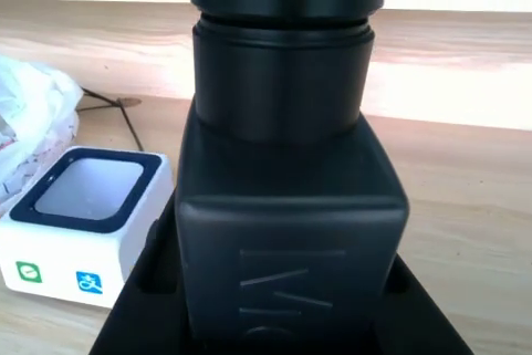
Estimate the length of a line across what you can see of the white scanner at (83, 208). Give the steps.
True size ≈ 12.6 cm
Edges: (38, 295), (114, 151)
Size in the image = √((114 − 38)² + (295 − 151)²) = 163 px
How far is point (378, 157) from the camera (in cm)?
6.5
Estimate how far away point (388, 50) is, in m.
0.48
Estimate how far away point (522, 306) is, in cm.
25.6
